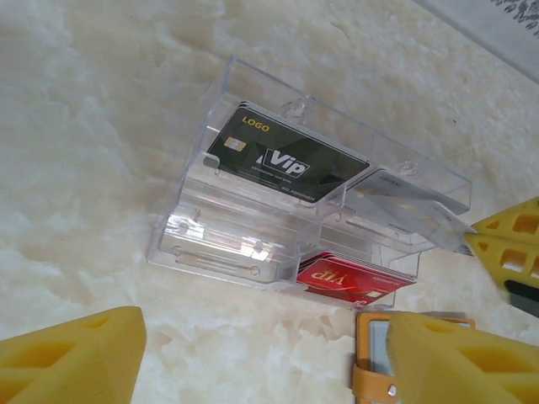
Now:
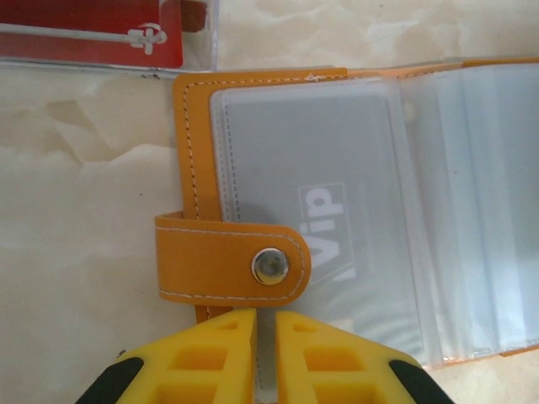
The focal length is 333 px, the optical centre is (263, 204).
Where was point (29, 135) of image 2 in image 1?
[314, 327]
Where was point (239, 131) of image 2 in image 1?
[376, 337]
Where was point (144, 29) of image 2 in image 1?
[361, 301]
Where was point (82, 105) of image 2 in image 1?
[329, 318]
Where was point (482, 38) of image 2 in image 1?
[441, 304]
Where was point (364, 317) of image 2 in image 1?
out of view
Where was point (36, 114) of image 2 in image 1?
[317, 319]
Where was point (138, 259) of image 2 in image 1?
[340, 380]
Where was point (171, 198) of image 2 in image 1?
[351, 357]
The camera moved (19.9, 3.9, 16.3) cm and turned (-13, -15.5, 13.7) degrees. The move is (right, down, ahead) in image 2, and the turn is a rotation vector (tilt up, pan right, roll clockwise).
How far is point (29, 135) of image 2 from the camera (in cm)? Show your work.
In image 1: (314, 327)
Lens distortion: small
Corrected for the turn = (314, 327) rotated by (13, 15.5, -13.7) degrees = (427, 227)
Disparity in x = 427 - 29 = 398 px
Pixels from centre = 427 - 263 = 164 px
Depth = (focal length * move right - pixels from centre * move ahead) / disparity = (333 * 19.9 - 164 * 16.3) / 398 = (6626.7 - 2673.2) / 398 = 3953.5 / 398 = 9.9 cm
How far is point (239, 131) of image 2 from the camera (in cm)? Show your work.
In image 1: (376, 337)
Lens distortion: small
Corrected for the turn = (376, 337) rotated by (13, 15.5, -13.7) degrees = (502, 225)
Disparity in x = 502 - 239 = 263 px
Pixels from centre = 502 - 263 = 239 px
Depth = (focal length * move right - pixels from centre * move ahead) / disparity = (333 * 19.9 - 239 * 16.3) / 263 = (6626.7 - 3895.7) / 263 = 2731 / 263 = 10.4 cm
